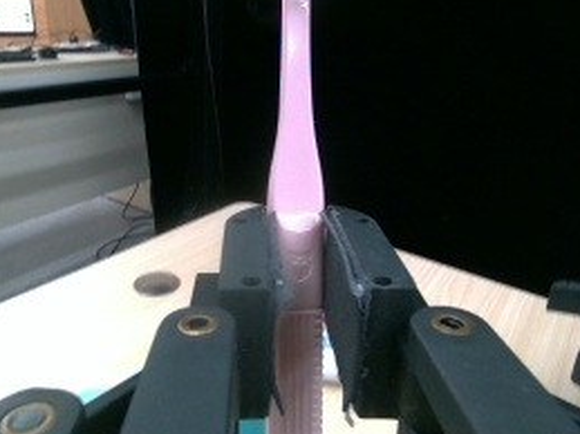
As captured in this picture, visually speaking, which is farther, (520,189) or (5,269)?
(5,269)

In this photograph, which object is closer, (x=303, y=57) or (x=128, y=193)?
(x=303, y=57)

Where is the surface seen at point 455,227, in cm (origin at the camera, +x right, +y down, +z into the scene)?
(41.2, 2.5, 125.5)

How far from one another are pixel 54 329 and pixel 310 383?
39.2cm

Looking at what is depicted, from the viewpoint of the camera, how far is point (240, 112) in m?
1.562

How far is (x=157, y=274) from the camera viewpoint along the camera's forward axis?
523 millimetres

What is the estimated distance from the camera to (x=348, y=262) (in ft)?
0.286

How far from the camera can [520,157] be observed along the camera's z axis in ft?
3.693

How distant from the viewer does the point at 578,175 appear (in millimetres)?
1068

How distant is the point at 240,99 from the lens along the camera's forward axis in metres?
1.548

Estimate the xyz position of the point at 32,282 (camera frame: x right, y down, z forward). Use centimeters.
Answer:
(-84.1, 21.5, 151.8)

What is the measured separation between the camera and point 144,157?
6.116 ft

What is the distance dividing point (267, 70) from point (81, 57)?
64.6 cm

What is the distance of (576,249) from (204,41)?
3.587 ft

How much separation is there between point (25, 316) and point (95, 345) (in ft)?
0.276

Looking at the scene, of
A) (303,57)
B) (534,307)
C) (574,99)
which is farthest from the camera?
(574,99)

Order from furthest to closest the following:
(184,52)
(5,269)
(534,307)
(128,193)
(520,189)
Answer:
(128,193) > (5,269) > (184,52) > (520,189) > (534,307)

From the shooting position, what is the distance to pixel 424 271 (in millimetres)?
579

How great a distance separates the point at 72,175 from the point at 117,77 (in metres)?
0.537

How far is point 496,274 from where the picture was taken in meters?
1.232

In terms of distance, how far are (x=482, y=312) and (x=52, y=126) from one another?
1.411 m

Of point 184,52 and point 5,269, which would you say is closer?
point 184,52

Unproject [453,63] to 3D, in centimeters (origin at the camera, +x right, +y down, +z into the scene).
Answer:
(37.4, -35.4, 115.2)
